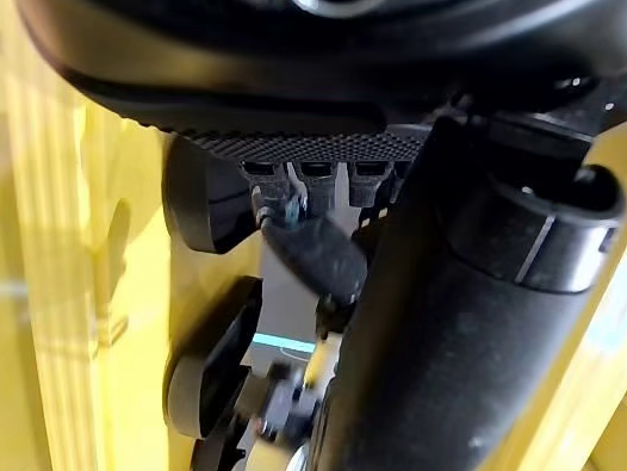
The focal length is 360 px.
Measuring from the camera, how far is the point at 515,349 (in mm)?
59

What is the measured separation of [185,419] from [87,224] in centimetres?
28.2

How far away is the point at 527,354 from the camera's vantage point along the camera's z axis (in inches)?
2.32

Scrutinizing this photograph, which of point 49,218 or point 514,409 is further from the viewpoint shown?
point 49,218

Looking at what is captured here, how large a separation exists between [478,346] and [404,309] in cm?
1.4

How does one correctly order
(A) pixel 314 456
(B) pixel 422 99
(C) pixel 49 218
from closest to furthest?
(B) pixel 422 99
(A) pixel 314 456
(C) pixel 49 218

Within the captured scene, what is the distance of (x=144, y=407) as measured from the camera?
39.5 cm

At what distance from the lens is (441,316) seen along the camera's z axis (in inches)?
2.35

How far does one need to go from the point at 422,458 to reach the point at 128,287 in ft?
1.00

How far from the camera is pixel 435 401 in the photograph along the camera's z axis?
0.219ft

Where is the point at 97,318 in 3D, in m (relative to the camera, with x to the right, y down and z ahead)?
(-0.167, 0.065, 0.301)

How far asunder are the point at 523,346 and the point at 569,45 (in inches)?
1.80

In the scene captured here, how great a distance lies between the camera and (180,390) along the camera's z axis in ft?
1.42

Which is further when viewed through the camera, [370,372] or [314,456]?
[314,456]

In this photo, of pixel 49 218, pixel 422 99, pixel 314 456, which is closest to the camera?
pixel 422 99

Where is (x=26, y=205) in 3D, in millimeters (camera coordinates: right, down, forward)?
(-201, -21, 277)

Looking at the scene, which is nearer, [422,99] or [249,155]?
[422,99]

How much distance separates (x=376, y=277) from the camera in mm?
69

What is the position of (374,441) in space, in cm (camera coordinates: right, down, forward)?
(1.3, 4.4, 7.7)

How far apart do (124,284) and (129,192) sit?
3.03 inches

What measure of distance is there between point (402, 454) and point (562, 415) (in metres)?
0.28

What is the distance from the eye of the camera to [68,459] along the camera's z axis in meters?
0.36

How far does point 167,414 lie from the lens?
44.7cm
